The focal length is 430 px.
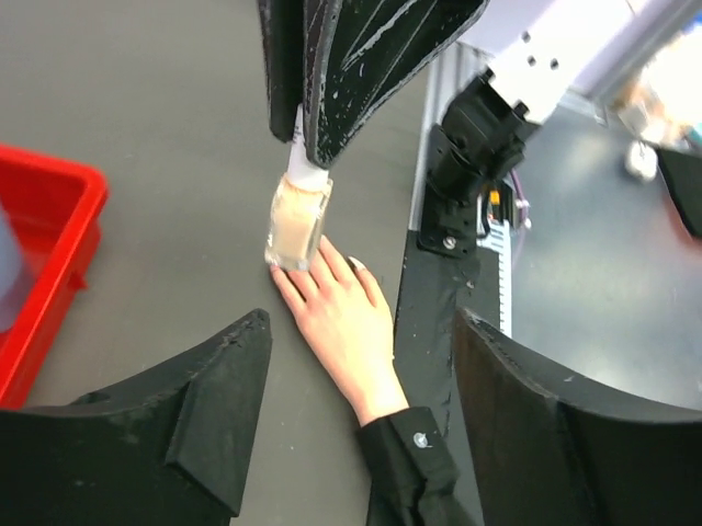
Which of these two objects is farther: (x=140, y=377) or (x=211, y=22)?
(x=211, y=22)

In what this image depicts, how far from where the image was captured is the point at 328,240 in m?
0.45

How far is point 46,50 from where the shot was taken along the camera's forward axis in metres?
0.46

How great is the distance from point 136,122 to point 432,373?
0.40m

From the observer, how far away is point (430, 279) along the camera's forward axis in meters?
0.46

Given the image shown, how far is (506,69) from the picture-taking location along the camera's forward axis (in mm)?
381

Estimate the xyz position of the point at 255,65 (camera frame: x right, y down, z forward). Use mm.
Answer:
(-129, -253, 543)

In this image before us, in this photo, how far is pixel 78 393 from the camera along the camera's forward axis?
1.066 feet

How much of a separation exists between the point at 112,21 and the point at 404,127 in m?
0.38

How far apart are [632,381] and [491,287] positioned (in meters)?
0.19

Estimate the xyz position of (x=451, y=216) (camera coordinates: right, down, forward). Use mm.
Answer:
(110, -55, 497)

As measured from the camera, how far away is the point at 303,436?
0.36 m

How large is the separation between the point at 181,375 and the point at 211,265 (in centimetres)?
33.1

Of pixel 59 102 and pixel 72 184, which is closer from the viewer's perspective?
pixel 72 184

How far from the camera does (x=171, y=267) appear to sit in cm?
39.1

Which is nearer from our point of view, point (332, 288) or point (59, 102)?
point (332, 288)

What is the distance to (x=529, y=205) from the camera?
1.826ft

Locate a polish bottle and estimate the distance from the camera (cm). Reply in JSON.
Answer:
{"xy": [298, 225], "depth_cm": 16.6}
